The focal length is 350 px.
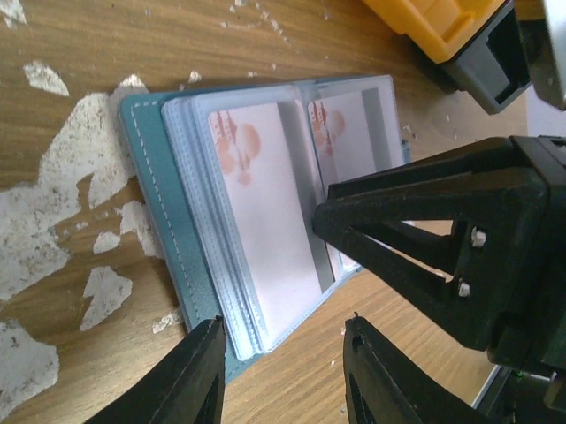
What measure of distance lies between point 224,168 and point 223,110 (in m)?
0.019

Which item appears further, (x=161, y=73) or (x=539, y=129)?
(x=539, y=129)

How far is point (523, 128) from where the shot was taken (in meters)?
0.521

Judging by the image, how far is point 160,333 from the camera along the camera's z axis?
4.50 inches

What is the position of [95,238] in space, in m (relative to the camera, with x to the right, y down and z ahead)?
(-0.054, 0.007, 0.101)

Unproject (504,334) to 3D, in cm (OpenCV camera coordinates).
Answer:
(7.4, 3.9, 11.4)

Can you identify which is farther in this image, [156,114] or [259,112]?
[259,112]

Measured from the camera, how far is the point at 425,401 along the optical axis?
0.054 metres

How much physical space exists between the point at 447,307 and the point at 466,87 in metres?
0.198

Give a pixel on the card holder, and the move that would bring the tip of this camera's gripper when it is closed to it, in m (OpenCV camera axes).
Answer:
[150,177], offset (-0.041, -0.046, 0.011)

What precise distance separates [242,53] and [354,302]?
0.453 ft

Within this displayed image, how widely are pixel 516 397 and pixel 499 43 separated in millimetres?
358

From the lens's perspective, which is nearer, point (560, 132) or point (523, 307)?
point (523, 307)

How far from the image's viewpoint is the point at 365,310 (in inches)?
7.91

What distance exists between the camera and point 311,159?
153 mm

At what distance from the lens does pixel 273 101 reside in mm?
134

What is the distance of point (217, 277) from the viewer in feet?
0.386

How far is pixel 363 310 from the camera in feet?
0.654
